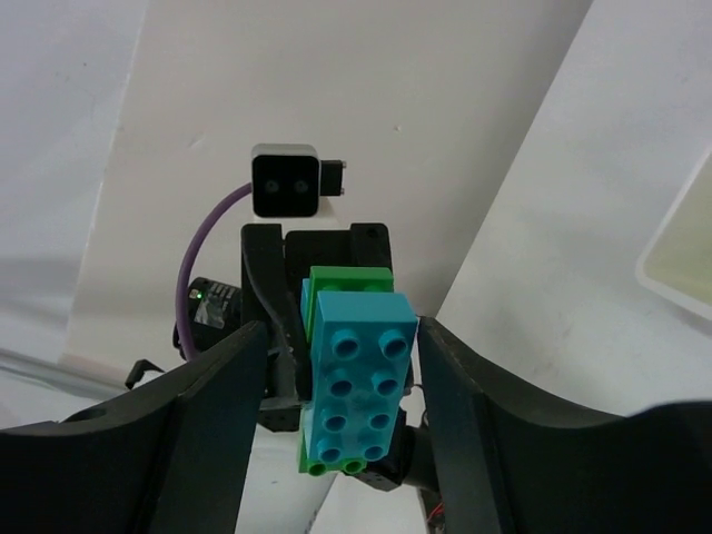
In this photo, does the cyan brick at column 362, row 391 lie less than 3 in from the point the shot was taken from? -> nope
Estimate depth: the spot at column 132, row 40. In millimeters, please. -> Approximately 639 mm.
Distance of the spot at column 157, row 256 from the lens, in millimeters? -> 691 mm from the camera.
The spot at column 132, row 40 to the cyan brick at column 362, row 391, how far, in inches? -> The distance is about 27.6 in.
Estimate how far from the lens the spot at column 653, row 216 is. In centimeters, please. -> Around 35.2 cm.
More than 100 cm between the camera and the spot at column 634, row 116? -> nope
